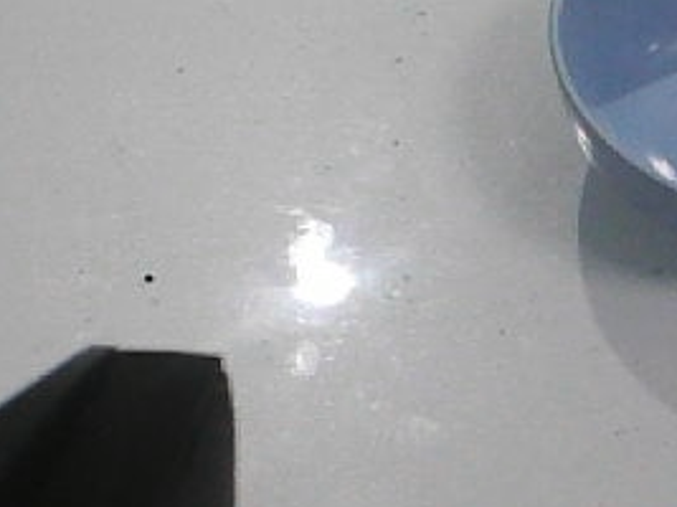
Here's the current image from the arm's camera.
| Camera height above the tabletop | 13 inches |
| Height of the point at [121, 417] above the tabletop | 9 inches |
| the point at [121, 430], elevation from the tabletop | 9 inches |
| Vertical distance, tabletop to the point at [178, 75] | 0 inches |
